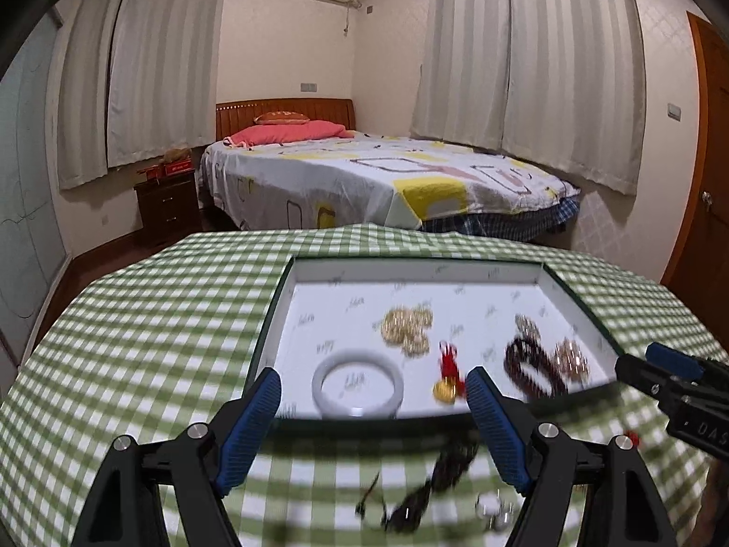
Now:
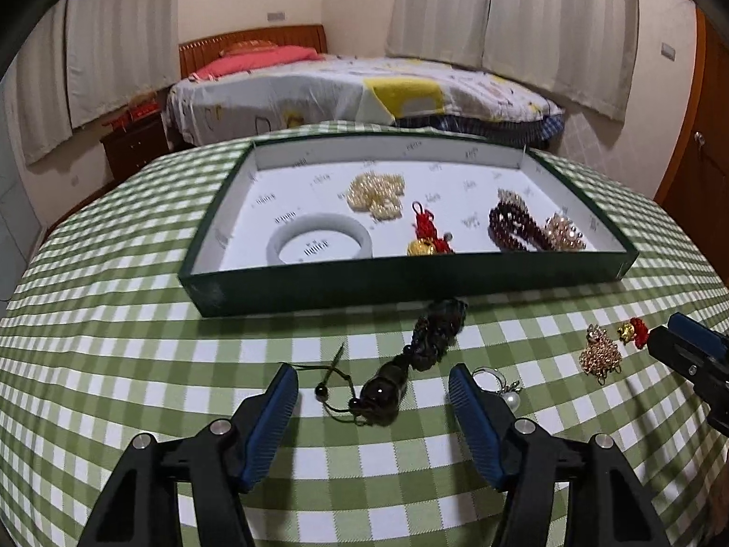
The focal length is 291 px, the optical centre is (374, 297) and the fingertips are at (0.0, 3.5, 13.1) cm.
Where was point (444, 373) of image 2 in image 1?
[456, 496]
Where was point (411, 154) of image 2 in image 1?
[438, 277]
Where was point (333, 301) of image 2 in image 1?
[370, 435]
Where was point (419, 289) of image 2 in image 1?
[441, 428]
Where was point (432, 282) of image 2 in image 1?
[452, 427]
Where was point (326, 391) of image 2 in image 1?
[364, 510]
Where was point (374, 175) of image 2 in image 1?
[406, 310]
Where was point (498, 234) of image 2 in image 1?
[512, 368]
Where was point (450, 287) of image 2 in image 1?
[466, 424]
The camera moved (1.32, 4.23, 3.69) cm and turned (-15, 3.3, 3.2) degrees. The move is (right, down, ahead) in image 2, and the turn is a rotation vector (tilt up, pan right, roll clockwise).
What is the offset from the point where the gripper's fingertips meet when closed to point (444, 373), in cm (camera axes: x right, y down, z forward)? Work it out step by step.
In image 1: (456, 496)
Lens distortion: too large to triangulate
Estimated depth ~ 13.7 cm
Right of the camera ~ 3.5 cm
Down from the camera ~ 3.7 cm
From the fingertips = (right, down, depth) - fingertips = (3.5, 3.7, 13.7) - (0.0, 3.5, 13.1) = (3.5, 0.2, 0.6) cm
Between the fingers? maybe
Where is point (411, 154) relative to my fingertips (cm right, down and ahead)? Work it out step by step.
In image 1: (438, 277)
Lens distortion: too large to triangulate
Estimated depth ~ 29.8 cm
Right of the camera ~ 4.2 cm
Down from the camera ~ -16.0 cm
From the fingertips = (right, down, depth) - fingertips = (4.2, -16.0, 29.8) - (0.0, 3.5, 13.1) = (4.2, -19.5, 16.7) cm
Between the fingers? no
